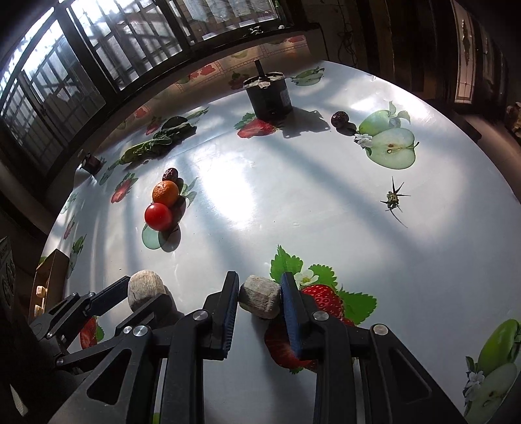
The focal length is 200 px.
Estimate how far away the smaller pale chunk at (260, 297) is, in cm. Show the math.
Physical size ≈ 2.4 cm
Opposite edges: (256, 316), (265, 277)
Size in the image = √((265 - 256)² + (316 - 277)²) = 40 px
Depth = focal length × physical size / size in the image = 200 × 2.4 / 40 = 12.0 cm
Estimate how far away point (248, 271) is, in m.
0.144
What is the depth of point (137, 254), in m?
0.194
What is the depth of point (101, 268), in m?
0.207
